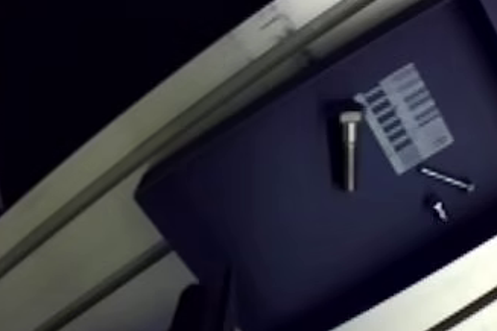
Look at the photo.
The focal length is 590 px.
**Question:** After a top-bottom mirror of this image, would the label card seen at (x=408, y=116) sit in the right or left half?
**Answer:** Right.

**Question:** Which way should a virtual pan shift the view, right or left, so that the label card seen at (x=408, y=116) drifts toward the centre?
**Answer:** Right.

